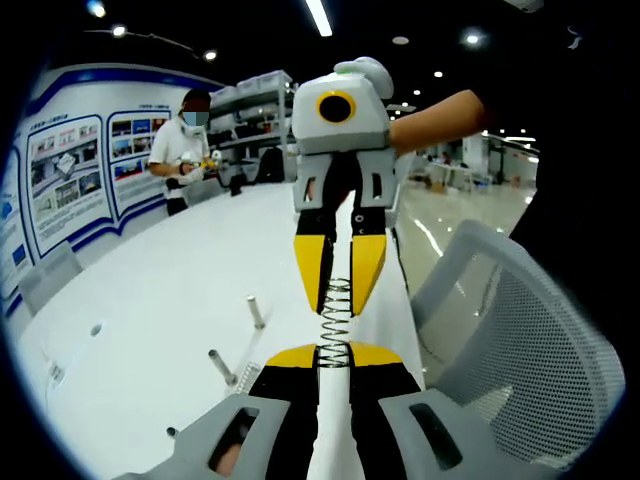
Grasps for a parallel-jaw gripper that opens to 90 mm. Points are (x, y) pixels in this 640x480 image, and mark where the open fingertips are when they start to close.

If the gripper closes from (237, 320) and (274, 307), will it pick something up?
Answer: Yes

